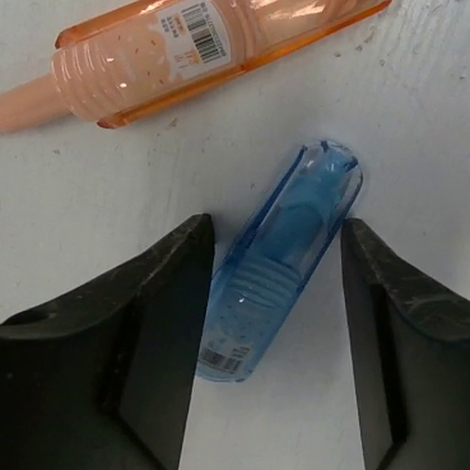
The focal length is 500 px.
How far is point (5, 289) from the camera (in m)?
0.156
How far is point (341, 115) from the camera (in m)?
0.139
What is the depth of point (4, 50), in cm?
12.9
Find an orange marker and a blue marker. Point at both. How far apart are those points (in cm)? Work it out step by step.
Orange marker: at (149, 54), depth ≈ 11.8 cm
Blue marker: at (271, 260), depth ≈ 14.3 cm
Difference in the image plane ≈ 6.0 cm
Depth difference = 14.3 - 11.8 = 2.5 cm
Distance = √(difference in the image plane² + depth difference²) = √(6.0² + 2.5²) = 6.5 cm
